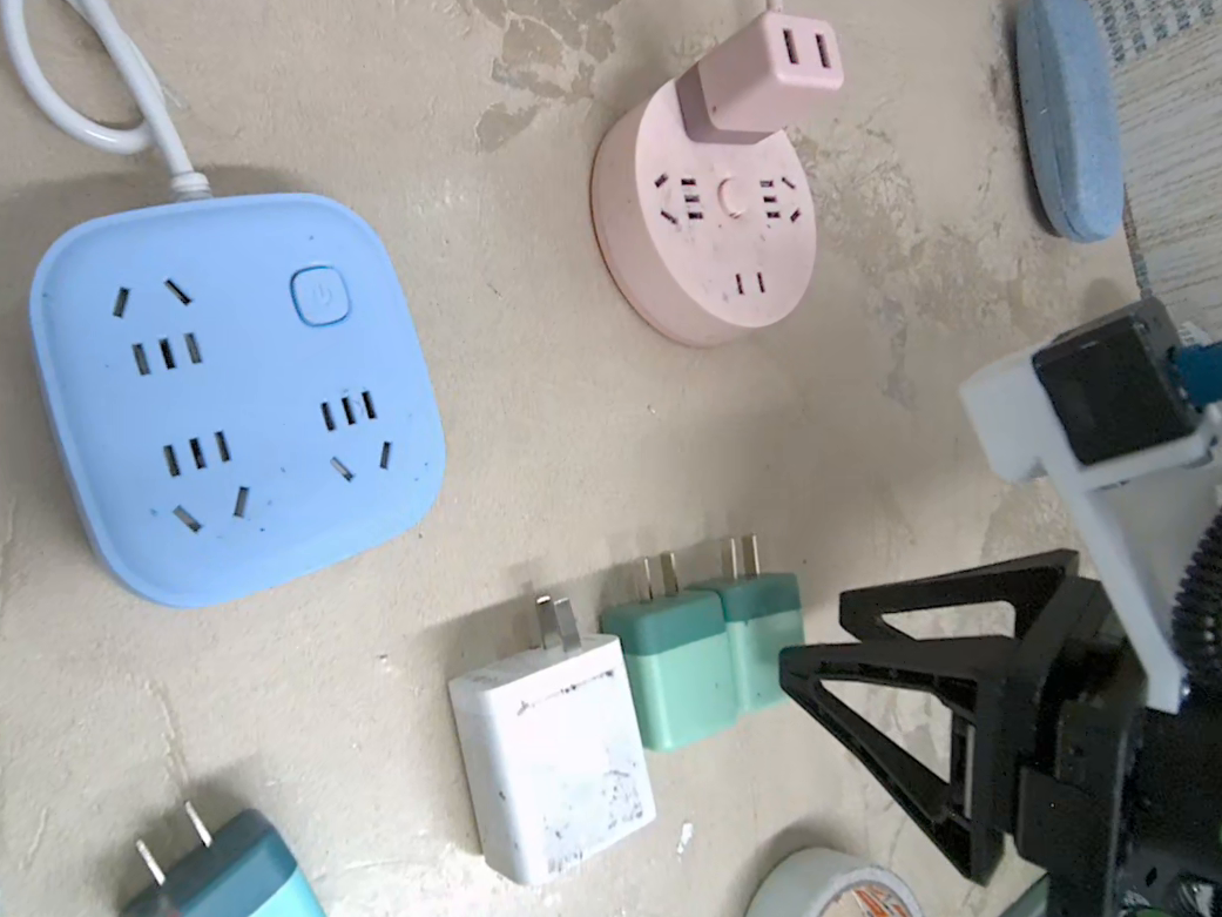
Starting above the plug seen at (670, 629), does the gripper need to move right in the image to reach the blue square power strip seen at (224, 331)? no
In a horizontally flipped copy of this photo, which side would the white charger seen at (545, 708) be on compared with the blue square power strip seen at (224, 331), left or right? left
